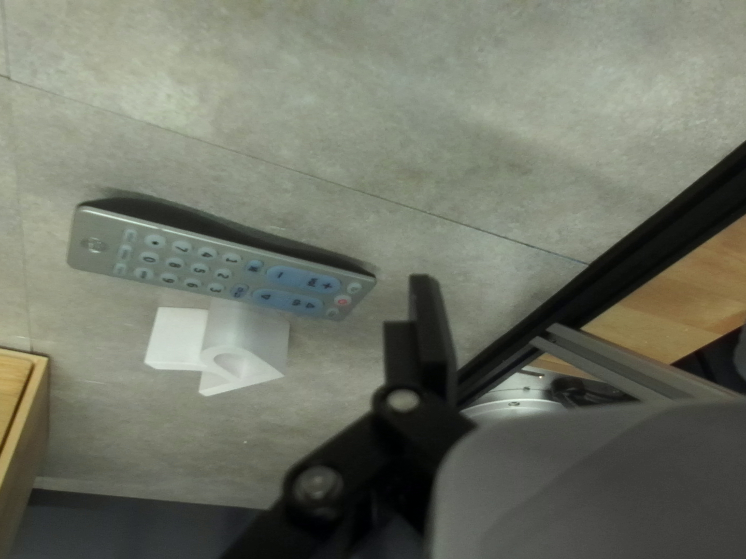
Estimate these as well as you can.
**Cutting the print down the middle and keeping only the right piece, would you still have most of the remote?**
no

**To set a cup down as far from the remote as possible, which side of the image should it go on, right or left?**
right

